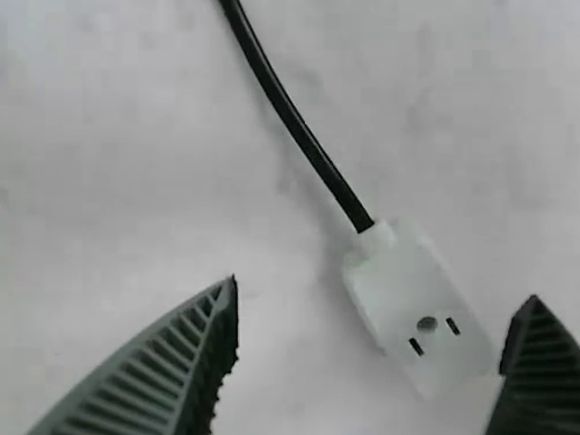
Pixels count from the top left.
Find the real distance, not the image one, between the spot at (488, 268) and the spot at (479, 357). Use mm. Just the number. 28
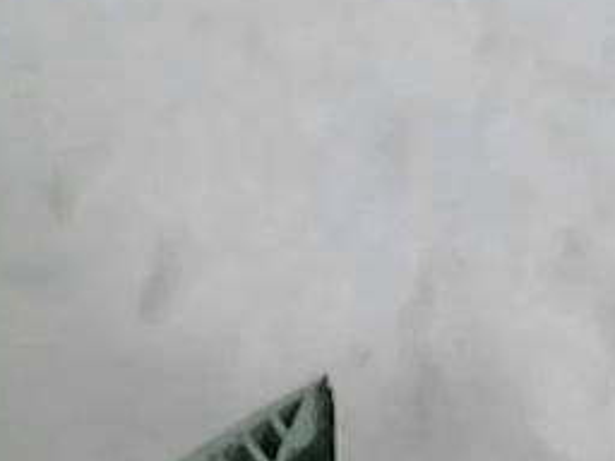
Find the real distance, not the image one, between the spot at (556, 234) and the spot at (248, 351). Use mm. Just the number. 57
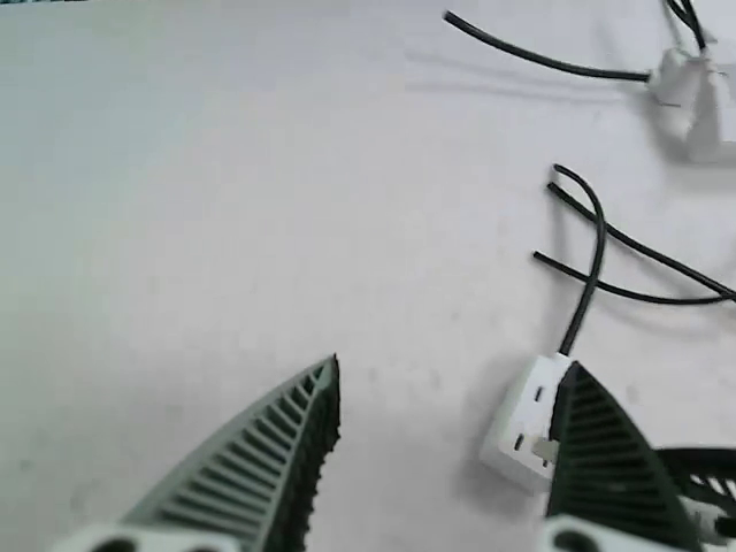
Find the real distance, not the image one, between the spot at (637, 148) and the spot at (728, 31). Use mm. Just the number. 143
